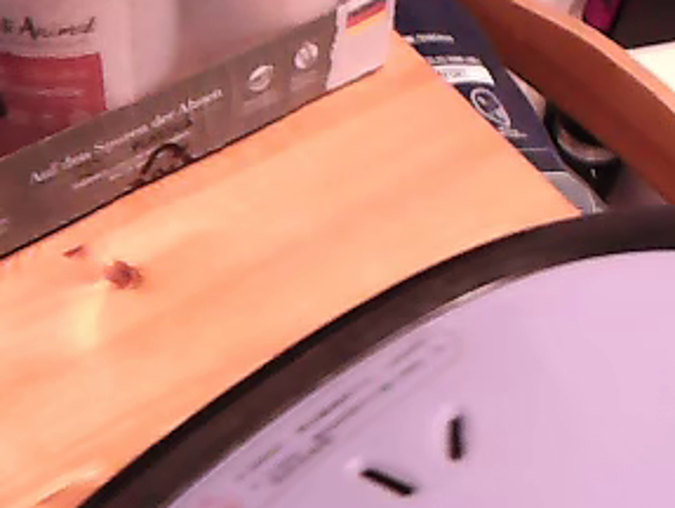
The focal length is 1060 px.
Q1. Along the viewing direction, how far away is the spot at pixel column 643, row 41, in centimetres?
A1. 107 centimetres or so.

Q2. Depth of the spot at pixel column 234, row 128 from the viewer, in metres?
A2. 0.49 metres or so.

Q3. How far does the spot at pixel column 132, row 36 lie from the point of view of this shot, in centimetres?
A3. It's about 41 centimetres away.

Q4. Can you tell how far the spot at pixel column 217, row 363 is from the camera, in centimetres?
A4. Roughly 43 centimetres from the viewpoint.

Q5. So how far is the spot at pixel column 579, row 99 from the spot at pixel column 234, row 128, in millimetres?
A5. My estimate is 346 millimetres.

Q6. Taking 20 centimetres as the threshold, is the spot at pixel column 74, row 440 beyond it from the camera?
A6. yes

